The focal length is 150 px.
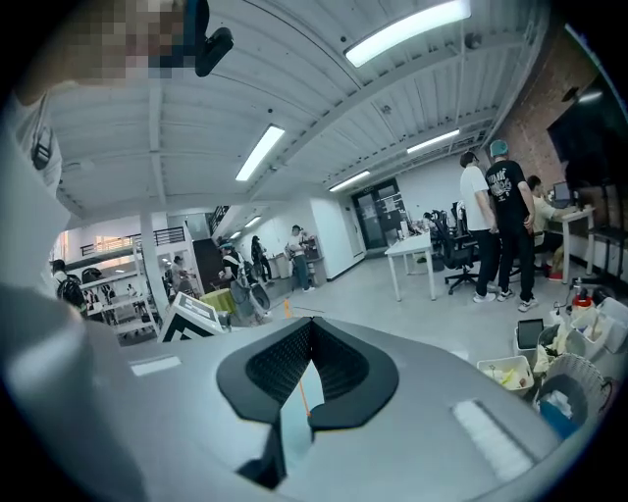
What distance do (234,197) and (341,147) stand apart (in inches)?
109.82

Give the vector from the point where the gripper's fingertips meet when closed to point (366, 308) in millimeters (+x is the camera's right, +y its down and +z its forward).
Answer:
(774, 879, 1938)

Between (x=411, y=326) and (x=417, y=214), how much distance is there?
3.937 meters

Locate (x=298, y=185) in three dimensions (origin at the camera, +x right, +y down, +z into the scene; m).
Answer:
(-0.456, -1.707, 4.028)

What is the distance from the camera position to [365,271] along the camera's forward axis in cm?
396.0

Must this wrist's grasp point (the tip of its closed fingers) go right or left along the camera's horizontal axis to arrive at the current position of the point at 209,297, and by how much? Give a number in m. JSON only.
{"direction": "left", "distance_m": 1.763}

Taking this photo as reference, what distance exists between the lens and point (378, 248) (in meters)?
5.129

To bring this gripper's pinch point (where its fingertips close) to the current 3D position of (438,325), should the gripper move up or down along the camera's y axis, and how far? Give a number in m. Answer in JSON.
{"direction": "down", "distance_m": 0.771}

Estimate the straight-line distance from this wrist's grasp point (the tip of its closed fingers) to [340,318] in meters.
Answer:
2.177

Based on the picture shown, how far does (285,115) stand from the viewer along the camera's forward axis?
1571mm

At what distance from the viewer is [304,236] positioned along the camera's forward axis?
4179 mm

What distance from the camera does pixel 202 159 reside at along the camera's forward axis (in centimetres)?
176.8

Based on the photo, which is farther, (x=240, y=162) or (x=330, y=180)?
(x=330, y=180)

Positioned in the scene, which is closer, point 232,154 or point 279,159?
point 232,154

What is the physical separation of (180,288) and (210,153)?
11.862 ft

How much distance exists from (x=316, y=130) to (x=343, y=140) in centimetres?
86.0

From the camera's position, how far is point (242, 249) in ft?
18.870

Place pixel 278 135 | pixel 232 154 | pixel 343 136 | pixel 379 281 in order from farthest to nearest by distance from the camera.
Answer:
1. pixel 379 281
2. pixel 343 136
3. pixel 232 154
4. pixel 278 135

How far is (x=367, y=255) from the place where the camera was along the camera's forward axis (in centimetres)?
539.8

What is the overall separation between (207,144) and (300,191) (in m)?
2.686

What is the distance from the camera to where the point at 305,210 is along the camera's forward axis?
4.013m

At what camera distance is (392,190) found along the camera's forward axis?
4.394m

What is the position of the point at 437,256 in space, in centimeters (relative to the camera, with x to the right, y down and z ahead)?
(238.1, 20.7, 241.0)

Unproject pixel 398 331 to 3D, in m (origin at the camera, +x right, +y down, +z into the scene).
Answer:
(0.902, 0.926, 1.338)

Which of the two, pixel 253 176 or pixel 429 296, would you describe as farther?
pixel 253 176

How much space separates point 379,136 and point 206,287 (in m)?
6.911

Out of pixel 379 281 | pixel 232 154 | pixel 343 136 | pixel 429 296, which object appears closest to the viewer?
pixel 429 296
